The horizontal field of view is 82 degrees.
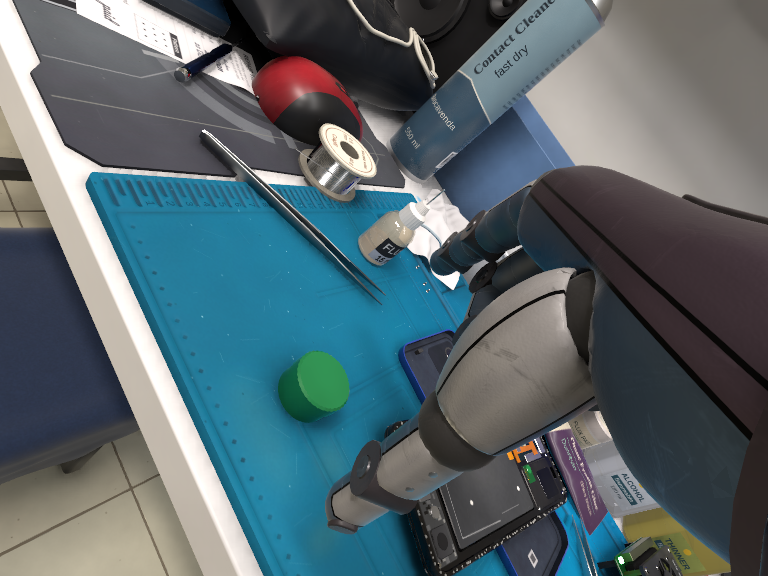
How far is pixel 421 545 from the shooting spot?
8.00 inches

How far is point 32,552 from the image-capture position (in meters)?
0.67

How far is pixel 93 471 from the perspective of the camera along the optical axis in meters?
0.77

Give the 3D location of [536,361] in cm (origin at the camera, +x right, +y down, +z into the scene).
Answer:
(2.5, 1.2, 7.4)

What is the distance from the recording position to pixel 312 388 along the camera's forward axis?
19.5cm

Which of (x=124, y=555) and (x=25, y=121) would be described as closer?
(x=25, y=121)

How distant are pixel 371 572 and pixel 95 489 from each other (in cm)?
78.8

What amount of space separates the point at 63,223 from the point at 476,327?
0.638 feet

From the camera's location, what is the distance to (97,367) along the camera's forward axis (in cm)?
54.1

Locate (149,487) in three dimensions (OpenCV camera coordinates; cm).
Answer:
(-43.5, 37.0, 82.0)

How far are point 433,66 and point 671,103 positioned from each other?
37.5 centimetres

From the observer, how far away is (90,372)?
0.53m

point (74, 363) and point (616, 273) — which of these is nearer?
point (616, 273)

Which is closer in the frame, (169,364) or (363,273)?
(169,364)

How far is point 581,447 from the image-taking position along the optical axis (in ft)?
1.30

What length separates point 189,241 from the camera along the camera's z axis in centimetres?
21.3

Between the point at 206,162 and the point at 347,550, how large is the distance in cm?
21.2

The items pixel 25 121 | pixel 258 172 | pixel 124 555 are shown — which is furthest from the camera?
pixel 124 555

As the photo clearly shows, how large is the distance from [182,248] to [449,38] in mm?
465

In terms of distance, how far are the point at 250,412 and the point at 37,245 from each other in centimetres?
54.7

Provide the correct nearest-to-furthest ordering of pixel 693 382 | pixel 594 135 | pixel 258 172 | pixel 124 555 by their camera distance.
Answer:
pixel 693 382 → pixel 258 172 → pixel 594 135 → pixel 124 555

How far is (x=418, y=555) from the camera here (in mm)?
212

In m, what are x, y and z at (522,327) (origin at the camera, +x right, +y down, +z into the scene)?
(0.024, 0.007, 0.076)
